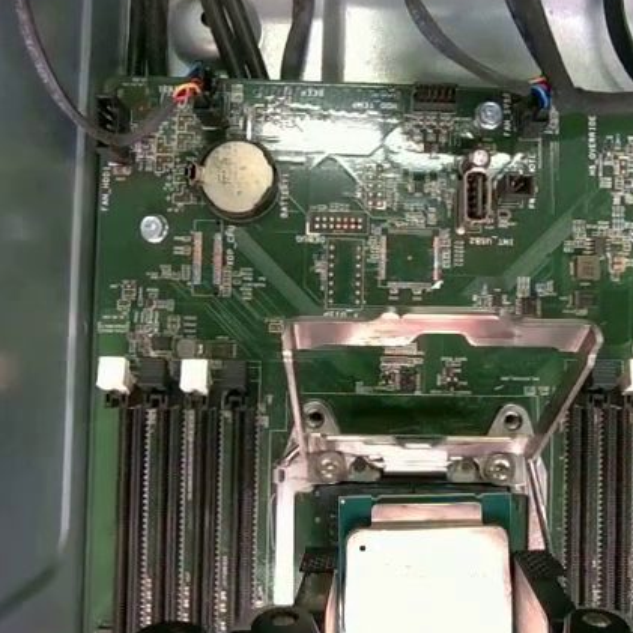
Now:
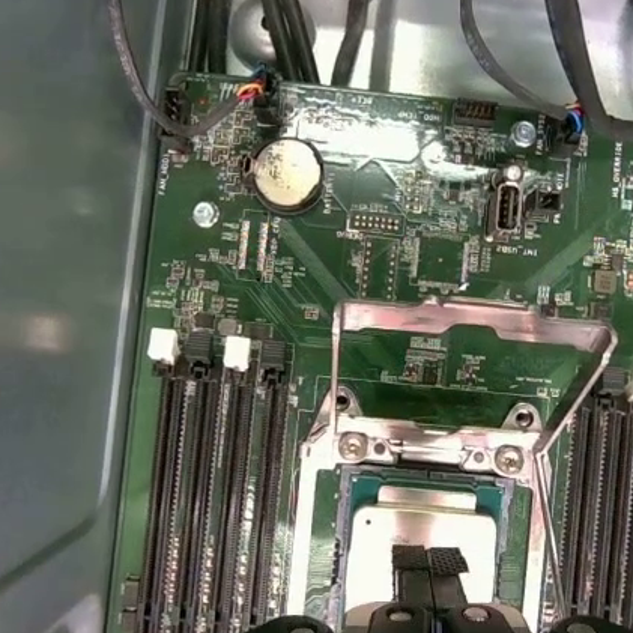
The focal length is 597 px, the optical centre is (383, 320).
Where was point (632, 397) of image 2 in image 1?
[626, 390]
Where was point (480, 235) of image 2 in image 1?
[451, 227]
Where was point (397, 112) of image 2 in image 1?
[351, 102]
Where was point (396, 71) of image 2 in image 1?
[349, 59]
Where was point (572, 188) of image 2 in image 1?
[545, 170]
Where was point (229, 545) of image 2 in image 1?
[206, 581]
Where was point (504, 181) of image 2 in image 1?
[470, 167]
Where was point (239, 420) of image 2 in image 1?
[206, 447]
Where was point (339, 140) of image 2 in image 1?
[291, 138]
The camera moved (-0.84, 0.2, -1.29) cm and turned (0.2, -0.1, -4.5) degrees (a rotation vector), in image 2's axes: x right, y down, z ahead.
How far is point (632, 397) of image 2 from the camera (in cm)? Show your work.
Match in image 1: (626, 390)
Lens distortion: small
Without the rotation = (626, 390) rotated by (-0.2, 0.1, 4.5) degrees = (621, 411)
Disparity in y = 411 - 397 = 14 px
Pixels from centre = 411 - 320 = 91 px
Depth = (focal length * move down - pixels from centre * move ahead) / disparity = (597 * 0.2 - 91 * (-1.29)) / 14 = (119.4 - (-117.39)) / 14 = 236.79 / 14 = 16.9 cm
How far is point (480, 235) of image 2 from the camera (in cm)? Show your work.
Match in image 1: (451, 227)
Lens distortion: small
Without the rotation = (451, 227) rotated by (-0.2, 0.1, 4.5) degrees = (459, 235)
Disparity in x = 459 - 480 = -21 px
Pixels from centre = 459 - 383 = 76 px
Depth = (focal length * move right - pixels from centre * move ahead) / disparity = (597 * (-0.84) - 76 * (-1.29)) / (-21) = (-501.48 - (-98.04)) / (-21) = -403.44 / (-21) = 19.2 cm
